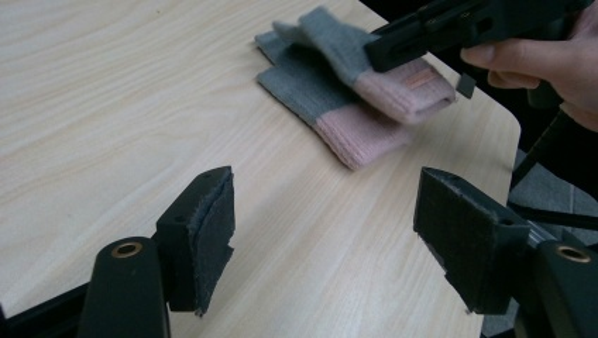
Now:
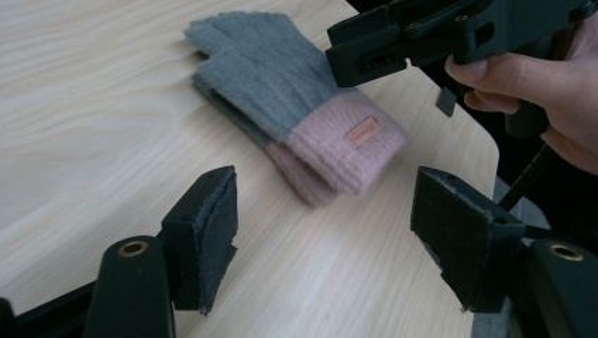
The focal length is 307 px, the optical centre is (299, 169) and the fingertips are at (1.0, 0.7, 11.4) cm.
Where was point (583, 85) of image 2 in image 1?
[575, 58]
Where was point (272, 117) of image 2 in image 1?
[307, 110]
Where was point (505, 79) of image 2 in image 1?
[508, 59]
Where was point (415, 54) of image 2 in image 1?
[433, 42]
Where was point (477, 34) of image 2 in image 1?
[478, 26]
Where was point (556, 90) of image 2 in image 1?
[552, 64]
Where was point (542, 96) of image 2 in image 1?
[541, 70]
